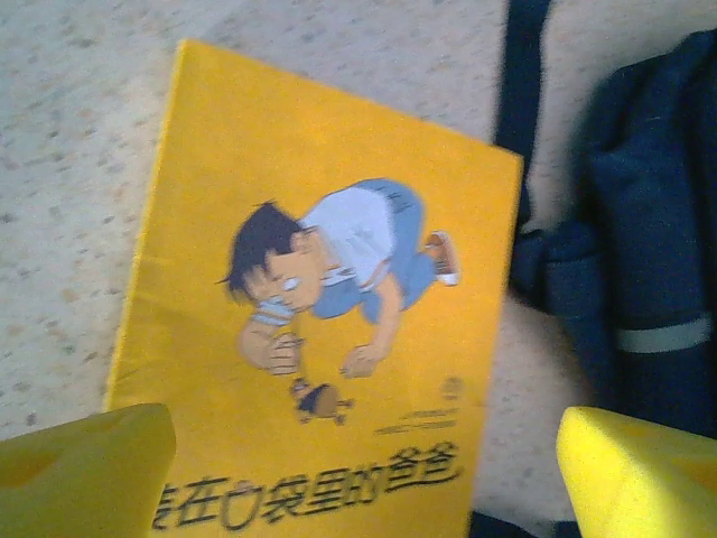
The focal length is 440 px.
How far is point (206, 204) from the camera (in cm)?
14.5
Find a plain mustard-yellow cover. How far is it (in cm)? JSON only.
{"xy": [376, 465], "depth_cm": 16.8}
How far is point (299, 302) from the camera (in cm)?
15.7
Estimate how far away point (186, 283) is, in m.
0.14
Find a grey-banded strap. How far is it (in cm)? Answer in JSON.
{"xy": [688, 335], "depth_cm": 19.3}
